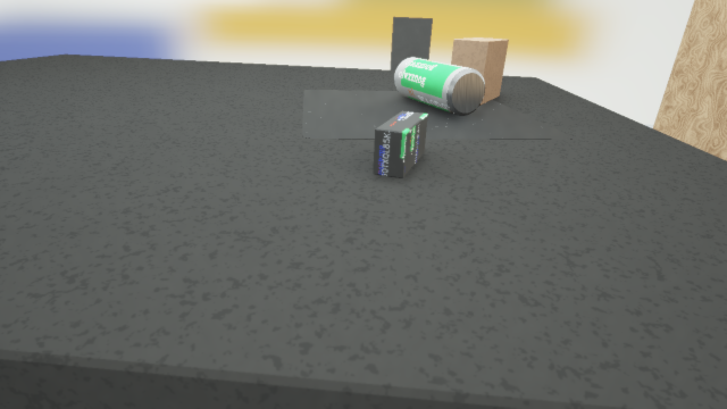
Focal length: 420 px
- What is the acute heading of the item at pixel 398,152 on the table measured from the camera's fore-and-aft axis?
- 19 degrees.
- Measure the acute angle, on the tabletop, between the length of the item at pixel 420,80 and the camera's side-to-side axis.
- 66 degrees.
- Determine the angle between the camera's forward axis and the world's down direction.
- 66 degrees.
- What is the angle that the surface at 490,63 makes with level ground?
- 89 degrees.
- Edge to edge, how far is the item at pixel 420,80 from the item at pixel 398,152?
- 14.8 cm.
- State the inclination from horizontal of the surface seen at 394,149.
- 90 degrees.
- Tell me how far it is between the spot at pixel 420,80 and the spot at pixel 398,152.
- 26.2 cm.
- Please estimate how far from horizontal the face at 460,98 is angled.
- 90 degrees.
